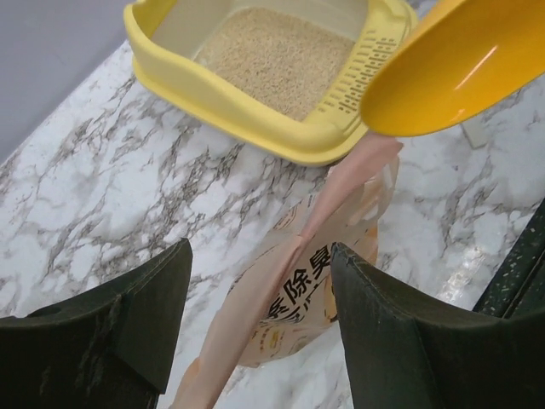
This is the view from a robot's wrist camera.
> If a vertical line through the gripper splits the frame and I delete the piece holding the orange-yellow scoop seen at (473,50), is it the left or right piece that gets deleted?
Right
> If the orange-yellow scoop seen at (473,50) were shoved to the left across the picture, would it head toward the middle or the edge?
The middle
